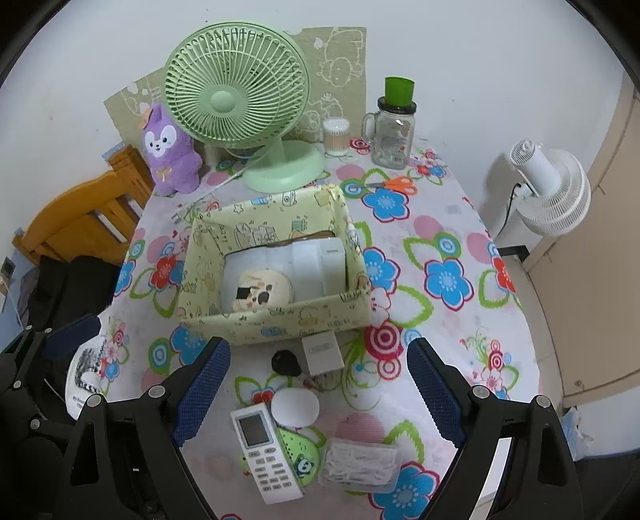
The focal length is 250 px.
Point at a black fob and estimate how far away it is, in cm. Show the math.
Pixel: (285, 362)
Edge pixels: (287, 349), (287, 376)
Size in pixels = 376 - 349 = 27 px
Physical size: about 3.3 cm
Depth = focal length * physical size / size in pixels = 250 * 3.3 / 27 = 30.6 cm
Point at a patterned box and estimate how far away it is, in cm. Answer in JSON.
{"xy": [280, 320], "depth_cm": 23.1}
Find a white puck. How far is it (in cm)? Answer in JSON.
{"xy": [295, 407], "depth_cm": 24.6}
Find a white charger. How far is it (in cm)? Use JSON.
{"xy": [323, 354], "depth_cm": 26.7}
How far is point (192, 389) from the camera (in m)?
0.073
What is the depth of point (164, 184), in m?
0.446
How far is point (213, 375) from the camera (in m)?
0.092
